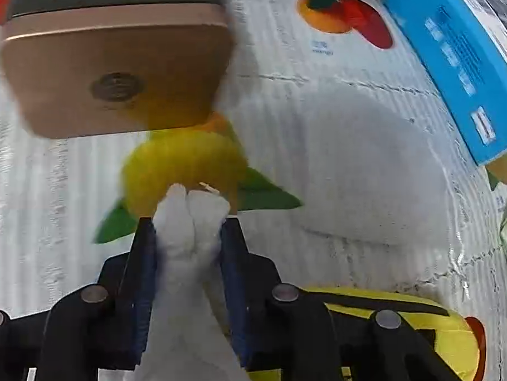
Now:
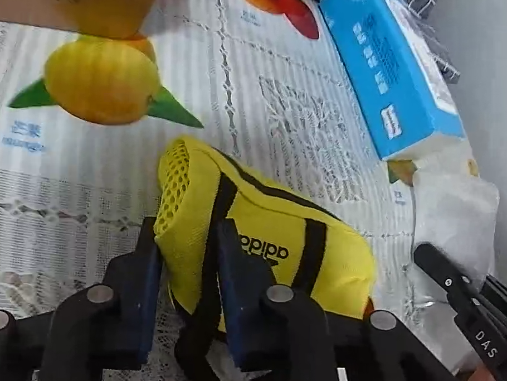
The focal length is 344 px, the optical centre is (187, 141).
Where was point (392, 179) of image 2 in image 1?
[493, 185]
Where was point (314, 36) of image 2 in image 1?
[389, 44]
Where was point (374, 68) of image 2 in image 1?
[456, 67]
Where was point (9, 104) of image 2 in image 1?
[95, 239]
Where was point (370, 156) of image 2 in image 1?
[468, 167]
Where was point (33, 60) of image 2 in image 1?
[106, 178]
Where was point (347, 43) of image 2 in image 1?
[422, 41]
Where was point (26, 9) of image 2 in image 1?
[82, 124]
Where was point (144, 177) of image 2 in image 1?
hidden
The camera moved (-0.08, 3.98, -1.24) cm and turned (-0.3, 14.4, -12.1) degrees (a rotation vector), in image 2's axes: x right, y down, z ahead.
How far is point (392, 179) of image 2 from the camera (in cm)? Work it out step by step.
Match in image 1: (493, 185)
Lens distortion: too large to triangulate
Depth by eye ≈ 23.0 cm
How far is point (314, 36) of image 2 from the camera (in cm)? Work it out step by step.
Match in image 1: (389, 44)
Lens distortion: too large to triangulate
Depth by eye ≈ 26.0 cm
